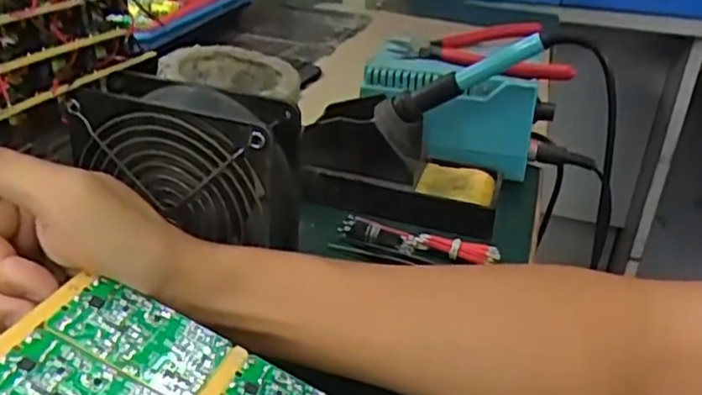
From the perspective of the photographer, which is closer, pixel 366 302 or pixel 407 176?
pixel 366 302

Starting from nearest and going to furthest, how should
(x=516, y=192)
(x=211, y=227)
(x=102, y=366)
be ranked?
(x=102, y=366), (x=211, y=227), (x=516, y=192)

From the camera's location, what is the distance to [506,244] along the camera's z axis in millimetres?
555

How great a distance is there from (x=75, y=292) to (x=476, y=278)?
181 mm

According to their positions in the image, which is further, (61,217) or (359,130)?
(359,130)

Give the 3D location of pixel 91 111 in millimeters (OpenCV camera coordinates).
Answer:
(-135, -45, 336)

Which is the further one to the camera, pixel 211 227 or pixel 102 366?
pixel 211 227

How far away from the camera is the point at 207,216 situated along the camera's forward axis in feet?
1.11

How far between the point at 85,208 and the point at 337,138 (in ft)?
0.80

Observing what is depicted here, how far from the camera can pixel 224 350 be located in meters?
0.26

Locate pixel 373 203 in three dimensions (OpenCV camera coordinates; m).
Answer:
(0.017, 0.005, 0.482)

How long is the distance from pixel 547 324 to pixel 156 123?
0.21m

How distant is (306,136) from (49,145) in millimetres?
177

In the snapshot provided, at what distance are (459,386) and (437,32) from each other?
83.7cm

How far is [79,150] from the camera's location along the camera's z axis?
35.3 cm

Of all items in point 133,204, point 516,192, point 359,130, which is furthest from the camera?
point 516,192

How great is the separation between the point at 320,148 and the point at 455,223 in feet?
0.37

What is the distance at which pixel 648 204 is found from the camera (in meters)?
1.50

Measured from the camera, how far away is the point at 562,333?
29.8 cm

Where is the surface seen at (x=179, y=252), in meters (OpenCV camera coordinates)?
(-0.074, 0.024, 0.278)

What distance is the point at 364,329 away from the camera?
0.964ft

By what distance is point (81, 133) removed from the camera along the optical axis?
345mm

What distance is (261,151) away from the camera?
31.3cm
